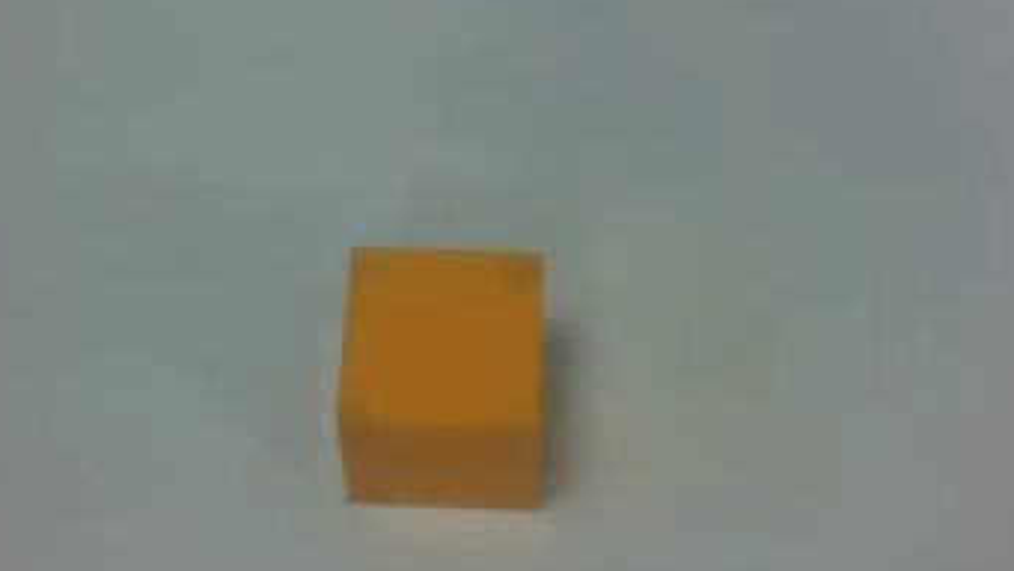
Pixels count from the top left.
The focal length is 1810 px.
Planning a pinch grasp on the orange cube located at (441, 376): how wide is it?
About 40 millimeters.
